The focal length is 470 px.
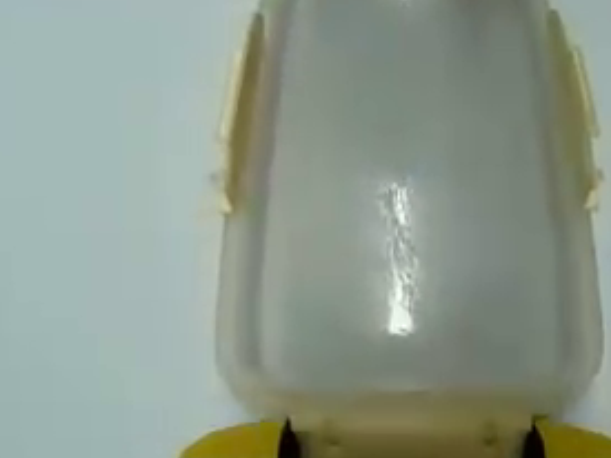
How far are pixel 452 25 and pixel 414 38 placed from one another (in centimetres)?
1.5

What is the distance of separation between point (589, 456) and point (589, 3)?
0.168 meters

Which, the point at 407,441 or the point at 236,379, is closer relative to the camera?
the point at 407,441

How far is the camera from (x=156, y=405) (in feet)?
0.456

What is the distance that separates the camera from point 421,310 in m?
0.129

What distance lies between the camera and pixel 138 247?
0.155 meters

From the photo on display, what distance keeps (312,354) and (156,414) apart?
56 mm

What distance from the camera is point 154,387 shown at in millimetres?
141

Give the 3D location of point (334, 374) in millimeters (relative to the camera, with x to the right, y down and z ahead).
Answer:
(7, 41, 129)

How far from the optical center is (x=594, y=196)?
0.127m

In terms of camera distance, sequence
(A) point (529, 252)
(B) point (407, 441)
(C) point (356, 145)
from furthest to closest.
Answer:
(C) point (356, 145)
(A) point (529, 252)
(B) point (407, 441)

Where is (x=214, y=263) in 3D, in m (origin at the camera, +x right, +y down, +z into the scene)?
(-0.029, 0.011, 0.148)

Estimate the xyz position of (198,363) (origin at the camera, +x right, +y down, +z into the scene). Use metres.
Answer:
(-0.034, 0.041, 0.140)

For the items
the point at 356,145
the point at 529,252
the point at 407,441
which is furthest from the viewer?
the point at 356,145

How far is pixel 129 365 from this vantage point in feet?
0.474

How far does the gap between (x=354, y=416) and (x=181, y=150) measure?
10.6cm

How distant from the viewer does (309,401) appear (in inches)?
4.98

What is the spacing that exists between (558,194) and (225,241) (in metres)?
0.105

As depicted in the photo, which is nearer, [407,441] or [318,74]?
[407,441]

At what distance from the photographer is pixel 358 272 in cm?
13.7

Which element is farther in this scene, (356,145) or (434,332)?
(356,145)

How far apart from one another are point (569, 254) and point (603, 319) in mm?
23

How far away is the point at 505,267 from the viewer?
0.417 ft
